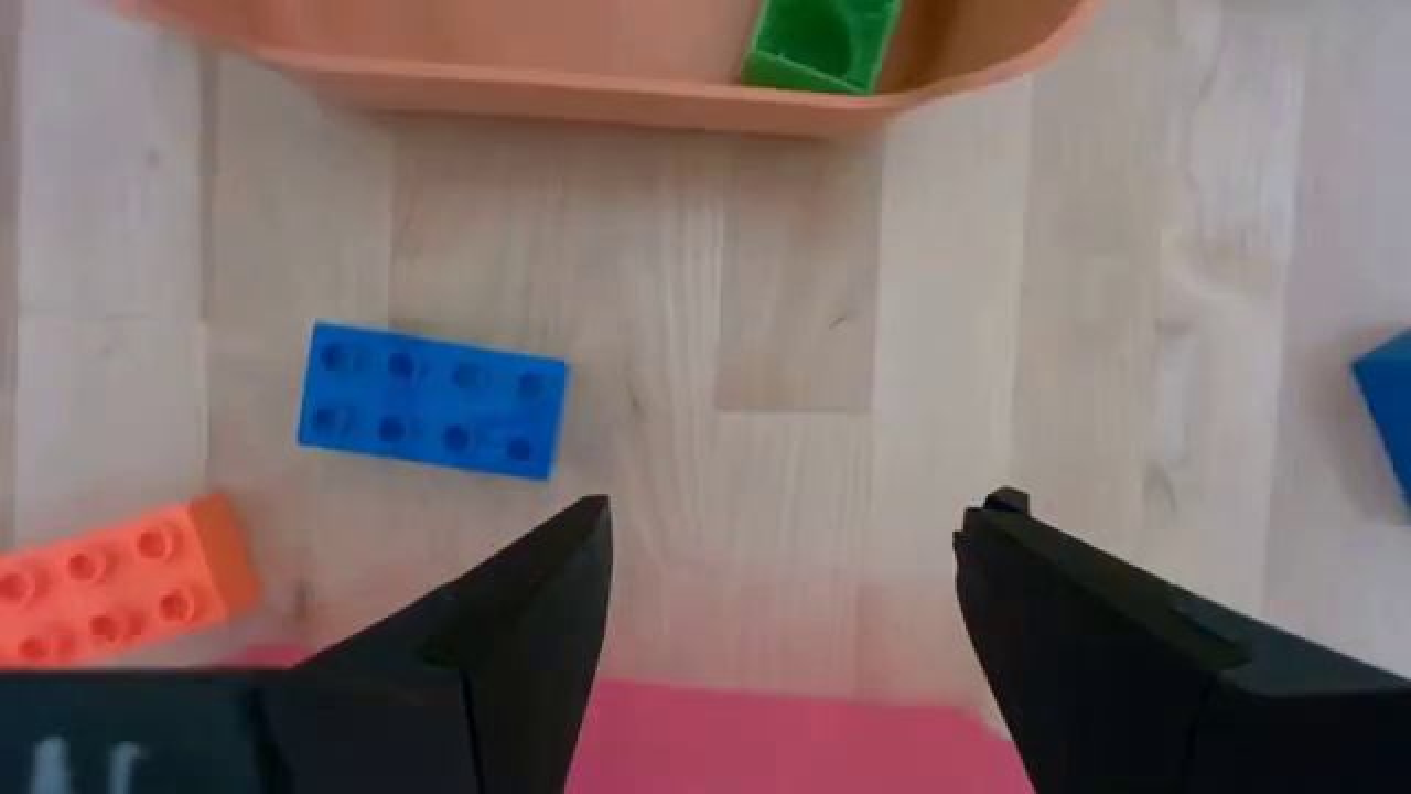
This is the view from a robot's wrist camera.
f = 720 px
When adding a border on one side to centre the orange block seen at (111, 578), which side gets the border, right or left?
Left.
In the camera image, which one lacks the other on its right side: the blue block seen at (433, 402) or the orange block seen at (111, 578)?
The blue block.
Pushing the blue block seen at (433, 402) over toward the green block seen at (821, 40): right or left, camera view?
Right.
